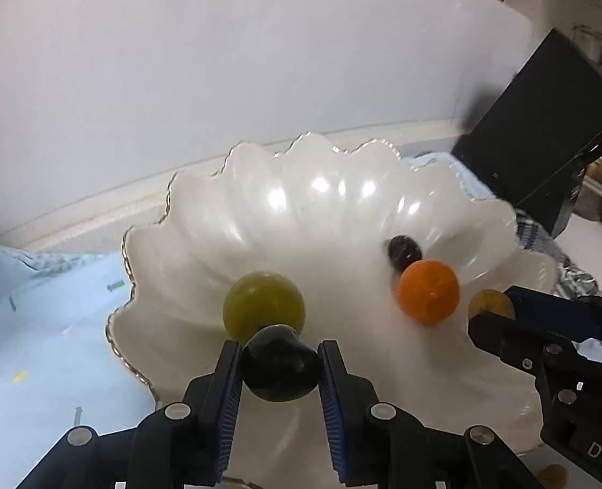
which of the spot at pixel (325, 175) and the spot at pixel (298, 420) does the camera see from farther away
The spot at pixel (325, 175)
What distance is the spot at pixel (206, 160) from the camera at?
26.3 cm
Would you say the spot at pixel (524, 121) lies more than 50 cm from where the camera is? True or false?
False
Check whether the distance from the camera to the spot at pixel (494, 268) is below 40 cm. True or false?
True
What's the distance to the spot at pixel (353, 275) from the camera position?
25.0 cm
